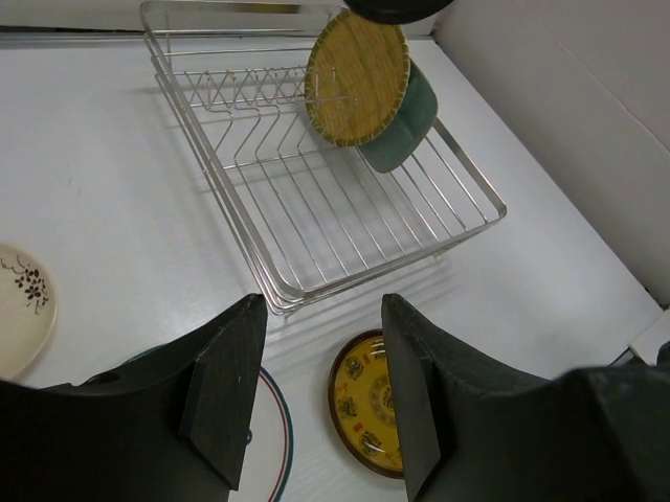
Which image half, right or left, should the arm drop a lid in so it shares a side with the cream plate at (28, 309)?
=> left
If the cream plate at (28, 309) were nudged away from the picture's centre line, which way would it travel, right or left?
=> left
